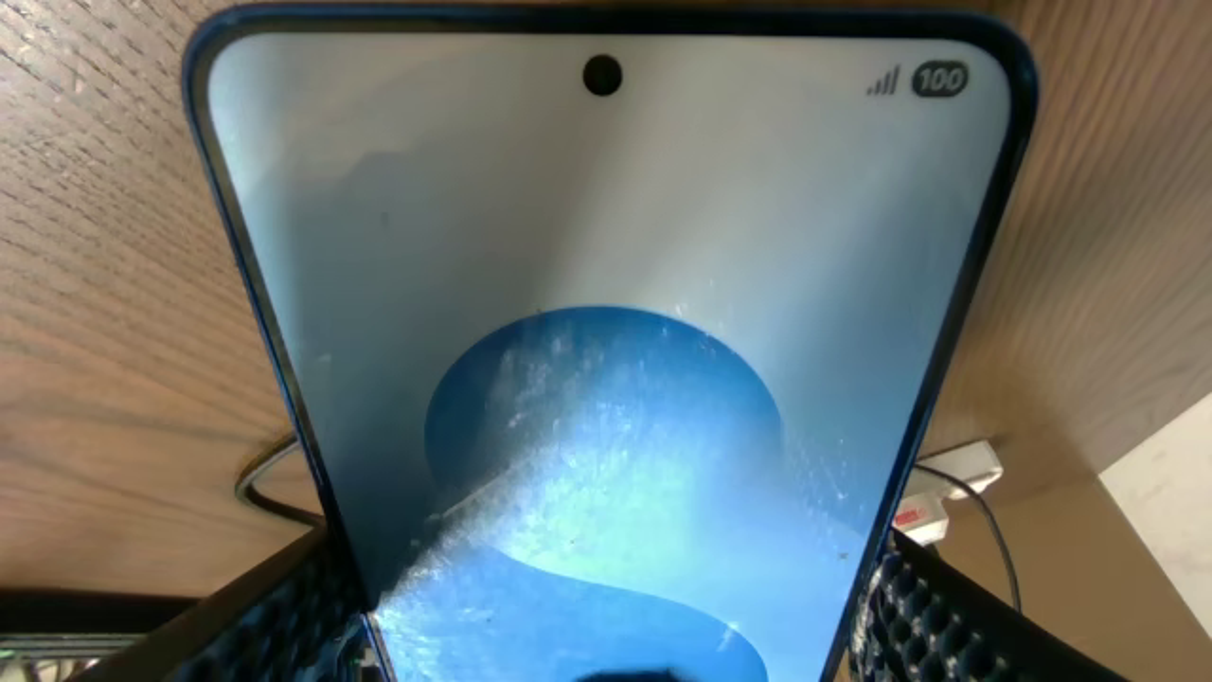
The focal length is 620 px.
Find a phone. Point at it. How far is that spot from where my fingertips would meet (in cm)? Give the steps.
Where the fingertips would meet: pixel (604, 559), depth ~ 9.5 cm
Phone: pixel (612, 226), depth ~ 6.3 cm
Forward = object depth - fingertip depth = 6.3 - 9.5 = -3.2 cm
Right of the fingertips ~ 0.1 cm
Down from the fingertips ~ -4.5 cm
Straight-line distance = sqrt(forward**2 + right**2 + down**2) = sqrt((-3.2)**2 + 0.1**2 + (-4.5)**2) = 5.5 cm
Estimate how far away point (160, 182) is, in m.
0.131
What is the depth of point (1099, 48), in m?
0.156
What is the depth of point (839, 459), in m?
0.076
